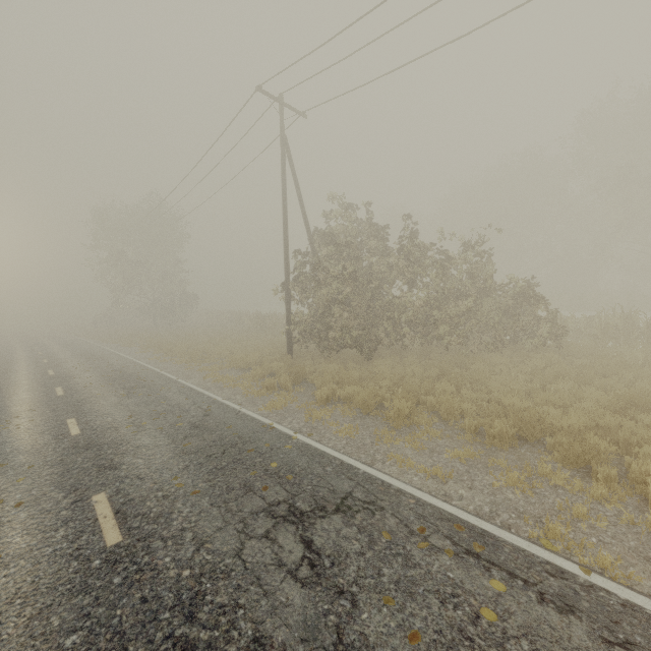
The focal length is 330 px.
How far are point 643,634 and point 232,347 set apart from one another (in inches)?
729

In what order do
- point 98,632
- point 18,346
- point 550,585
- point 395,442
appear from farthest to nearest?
point 18,346, point 395,442, point 550,585, point 98,632

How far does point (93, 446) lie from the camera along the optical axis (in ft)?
23.6

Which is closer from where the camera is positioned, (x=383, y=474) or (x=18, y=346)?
(x=383, y=474)

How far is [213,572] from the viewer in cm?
369

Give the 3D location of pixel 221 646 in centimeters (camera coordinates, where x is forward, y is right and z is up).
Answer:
(290, -93, -286)

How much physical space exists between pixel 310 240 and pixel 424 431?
11.6 meters

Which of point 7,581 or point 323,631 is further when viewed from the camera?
point 7,581

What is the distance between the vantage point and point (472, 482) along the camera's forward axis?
17.8 feet

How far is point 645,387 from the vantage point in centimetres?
827

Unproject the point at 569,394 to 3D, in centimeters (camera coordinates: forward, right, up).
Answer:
(866, 648, -183)

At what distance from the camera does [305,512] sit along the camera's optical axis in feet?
15.2

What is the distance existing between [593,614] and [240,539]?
12.3 feet

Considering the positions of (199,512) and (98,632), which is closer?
(98,632)

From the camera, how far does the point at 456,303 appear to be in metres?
12.7

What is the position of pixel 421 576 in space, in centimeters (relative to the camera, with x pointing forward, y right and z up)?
(351, 104, -271)

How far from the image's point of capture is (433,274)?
1286 cm

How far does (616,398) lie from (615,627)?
6.34m

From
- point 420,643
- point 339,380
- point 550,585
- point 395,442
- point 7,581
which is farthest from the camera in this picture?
point 339,380

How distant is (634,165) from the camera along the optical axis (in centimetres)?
2378
